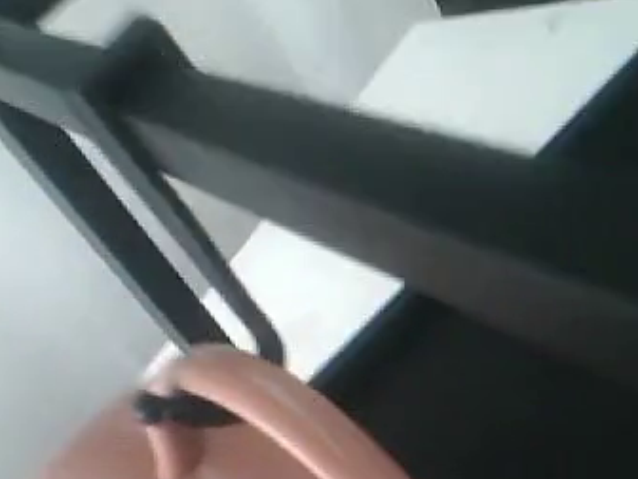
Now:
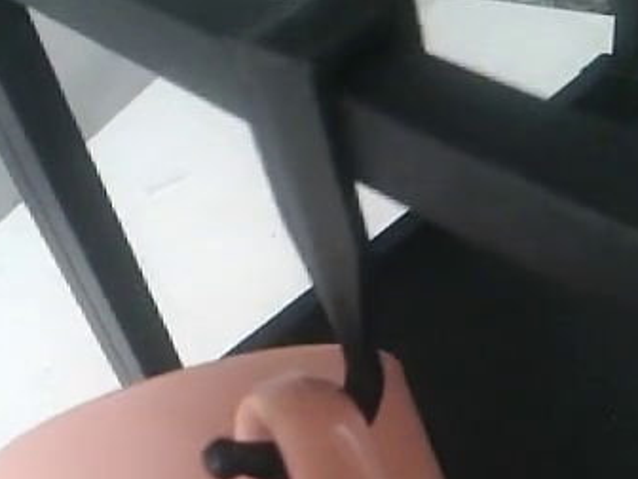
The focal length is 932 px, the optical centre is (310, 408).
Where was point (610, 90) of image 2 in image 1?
out of view
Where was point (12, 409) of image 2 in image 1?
hidden
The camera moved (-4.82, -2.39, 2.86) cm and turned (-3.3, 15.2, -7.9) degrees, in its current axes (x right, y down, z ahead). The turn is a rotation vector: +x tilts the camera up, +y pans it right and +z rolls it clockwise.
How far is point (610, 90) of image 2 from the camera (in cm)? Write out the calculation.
Match in image 1: out of view, so can't triangulate
Estimated depth ≈ 33.4 cm
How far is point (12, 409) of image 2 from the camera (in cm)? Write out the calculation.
Match in image 1: hidden, so can't triangulate
Estimated depth ≈ 53.6 cm
